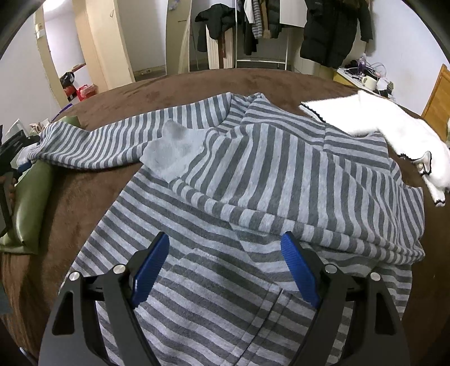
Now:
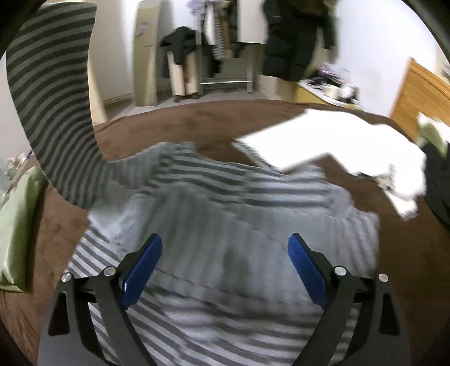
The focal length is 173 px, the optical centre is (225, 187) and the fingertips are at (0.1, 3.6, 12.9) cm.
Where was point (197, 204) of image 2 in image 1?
[290, 143]
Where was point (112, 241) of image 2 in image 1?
[172, 183]
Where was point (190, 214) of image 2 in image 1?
[284, 152]
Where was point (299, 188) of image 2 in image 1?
[370, 148]
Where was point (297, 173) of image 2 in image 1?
[363, 137]
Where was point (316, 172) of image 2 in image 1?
[381, 137]
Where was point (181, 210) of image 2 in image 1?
[275, 146]
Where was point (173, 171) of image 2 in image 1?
[250, 115]
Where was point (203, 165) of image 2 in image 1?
[281, 114]
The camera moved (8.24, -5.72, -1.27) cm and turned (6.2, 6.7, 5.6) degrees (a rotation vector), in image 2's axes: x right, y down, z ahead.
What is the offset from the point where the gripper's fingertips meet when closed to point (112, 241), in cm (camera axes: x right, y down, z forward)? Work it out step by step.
Match in image 1: (172, 183)
Lens distortion: too large to triangulate
Depth ≈ 21.6 cm
Right of the camera ≈ -17.4 cm
Down from the camera ≈ 8.5 cm
From the fingertips = (right, down, depth) − fingertips = (-17.4, 8.5, 21.6) − (0.1, 3.6, 12.9) = (-17.5, 4.9, 8.7) cm
Between the fingers? no
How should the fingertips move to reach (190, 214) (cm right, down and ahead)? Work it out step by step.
Match in image 1: (284, 152)
Lens distortion: small
With the camera's turn undone = (284, 152) rotated by (-6.2, -6.7, -5.6) degrees = (259, 168)
Disparity in x = 259 − 190 = 69 px
Pixels from centre = 259 − 225 = 34 px
Depth = (focal length × move right − pixels from centre × move ahead) / disparity = (173 × 8.24 − 34 × (-1.27)) / 69 = (1425.52 − (-43.18)) / 69 = 1468.7 / 69 = 21.3 cm
Right of the camera = (x − centre x) × depth / focal length = (190 − 225) × 21.3 / 173 = -4.3 cm
Down from the camera = (y − centre y) × depth / focal length = (214 − 187) × 21.3 / 173 = 3.3 cm
From the fingertips = (right, down, depth) − fingertips = (-4.3, 3.3, 21.3) − (0.1, 3.6, 12.9) = (-4.4, -0.3, 8.4) cm
Between the fingers? no
